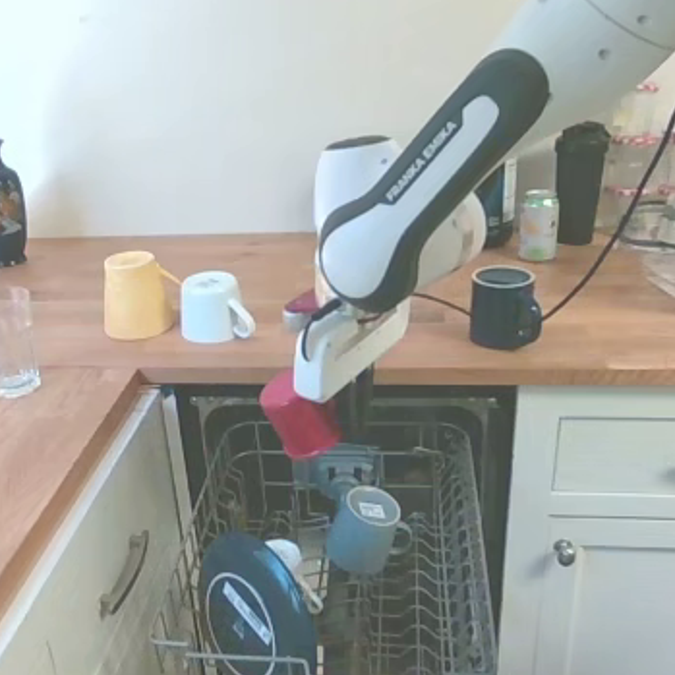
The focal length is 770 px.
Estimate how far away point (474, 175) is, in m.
0.591
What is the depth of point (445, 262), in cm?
69.6
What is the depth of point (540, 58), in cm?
55.6
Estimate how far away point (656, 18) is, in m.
0.523
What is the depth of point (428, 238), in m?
0.636
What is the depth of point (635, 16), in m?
0.524
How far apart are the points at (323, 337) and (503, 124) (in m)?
0.289
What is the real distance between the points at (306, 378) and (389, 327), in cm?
15.2
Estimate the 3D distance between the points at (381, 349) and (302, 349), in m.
0.145
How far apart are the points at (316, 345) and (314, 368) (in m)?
0.024
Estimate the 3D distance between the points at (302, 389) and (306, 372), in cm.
2.1
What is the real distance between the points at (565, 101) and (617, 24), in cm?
5.9
